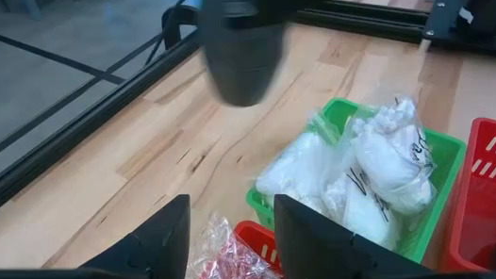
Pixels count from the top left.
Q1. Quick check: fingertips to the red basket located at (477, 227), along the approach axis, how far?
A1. 4.7in

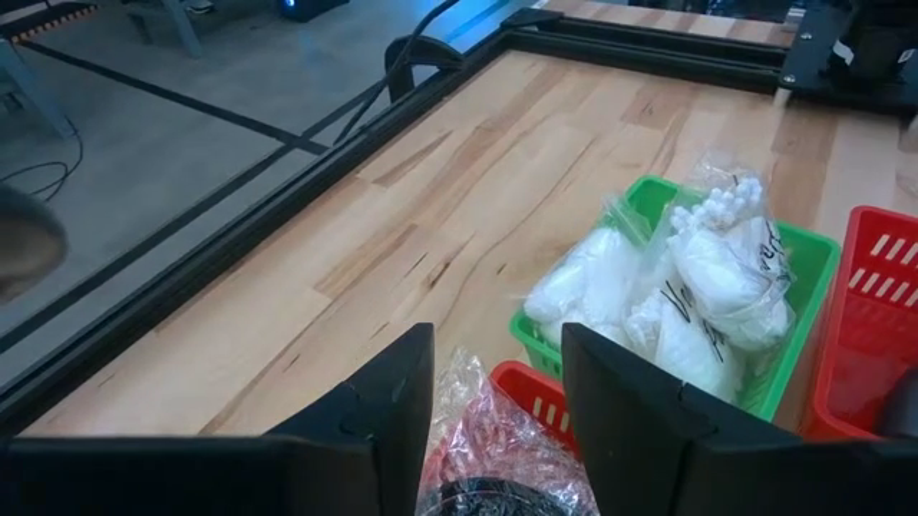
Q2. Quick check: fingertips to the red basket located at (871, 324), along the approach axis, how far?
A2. 5.8in

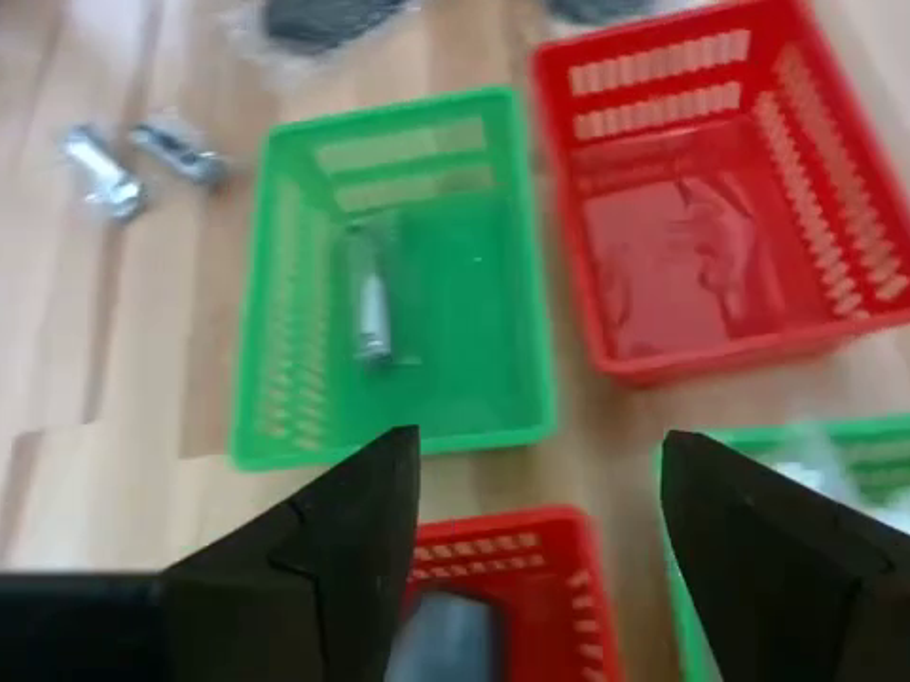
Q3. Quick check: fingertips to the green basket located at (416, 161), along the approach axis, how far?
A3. 7.8in

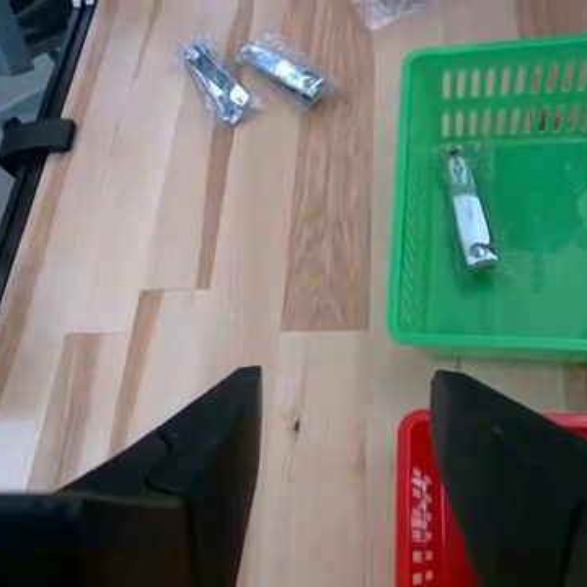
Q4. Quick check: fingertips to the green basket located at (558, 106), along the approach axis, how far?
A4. 7.4in

